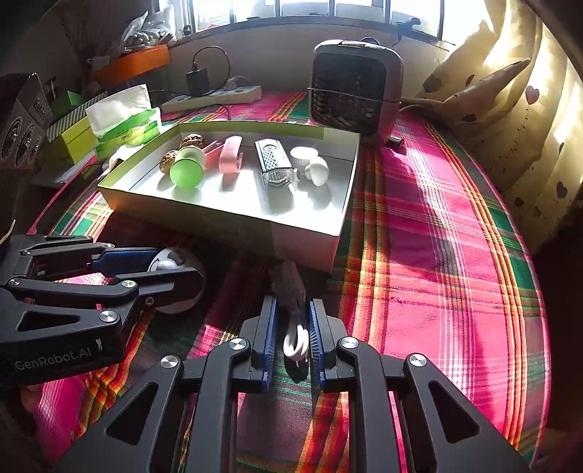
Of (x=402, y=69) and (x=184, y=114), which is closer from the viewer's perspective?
(x=402, y=69)

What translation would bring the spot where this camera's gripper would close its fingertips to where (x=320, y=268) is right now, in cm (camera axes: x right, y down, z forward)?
(1.8, -2.1, 1.1)

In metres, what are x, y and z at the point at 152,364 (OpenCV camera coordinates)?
(-0.083, 0.073, 0.102)

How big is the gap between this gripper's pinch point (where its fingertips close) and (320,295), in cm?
1.8

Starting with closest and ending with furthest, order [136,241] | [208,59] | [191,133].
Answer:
[136,241] < [191,133] < [208,59]

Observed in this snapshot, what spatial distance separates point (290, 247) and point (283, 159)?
9.4cm

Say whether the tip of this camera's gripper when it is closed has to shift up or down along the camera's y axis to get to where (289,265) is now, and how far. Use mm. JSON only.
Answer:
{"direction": "up", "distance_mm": 23}

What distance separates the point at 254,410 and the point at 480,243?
0.220 meters

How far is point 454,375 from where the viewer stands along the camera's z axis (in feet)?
0.296

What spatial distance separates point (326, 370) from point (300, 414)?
4.8 centimetres

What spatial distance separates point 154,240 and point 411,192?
24.1cm

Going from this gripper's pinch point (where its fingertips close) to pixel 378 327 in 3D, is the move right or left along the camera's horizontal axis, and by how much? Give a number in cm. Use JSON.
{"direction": "right", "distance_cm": 5.1}

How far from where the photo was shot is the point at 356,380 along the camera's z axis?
60mm

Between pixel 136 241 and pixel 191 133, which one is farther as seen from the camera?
pixel 191 133

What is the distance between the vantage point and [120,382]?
90mm

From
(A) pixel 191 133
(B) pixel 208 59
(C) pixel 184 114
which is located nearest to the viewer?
(A) pixel 191 133

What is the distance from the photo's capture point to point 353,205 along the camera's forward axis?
182 millimetres

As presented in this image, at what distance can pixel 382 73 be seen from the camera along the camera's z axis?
0.558ft

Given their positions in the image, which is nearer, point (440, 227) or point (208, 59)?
point (440, 227)

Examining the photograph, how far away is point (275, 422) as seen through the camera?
0.086m

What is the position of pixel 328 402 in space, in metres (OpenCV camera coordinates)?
(0.020, 0.081, 0.092)

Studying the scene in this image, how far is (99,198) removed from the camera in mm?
215

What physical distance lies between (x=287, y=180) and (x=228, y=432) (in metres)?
0.181

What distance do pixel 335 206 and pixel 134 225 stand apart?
7.28 inches

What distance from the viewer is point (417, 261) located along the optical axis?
0.144 metres

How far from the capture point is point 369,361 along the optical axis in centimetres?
6.7

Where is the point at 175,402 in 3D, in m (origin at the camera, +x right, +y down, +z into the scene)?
(-0.036, 0.050, 0.050)
